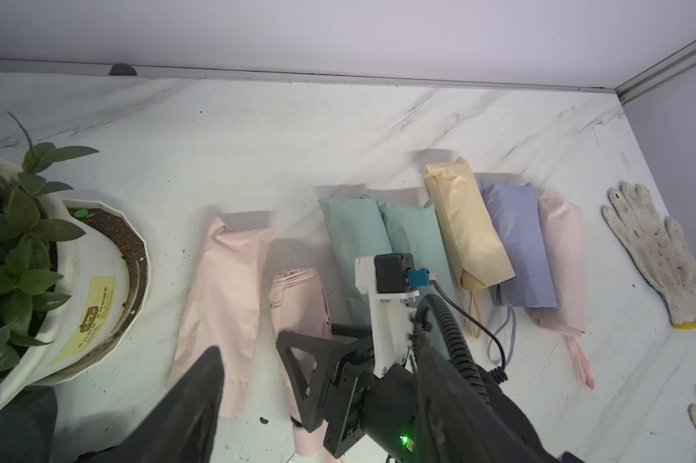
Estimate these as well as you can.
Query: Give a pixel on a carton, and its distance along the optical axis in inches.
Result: This image doesn't seem to have a carton in it.
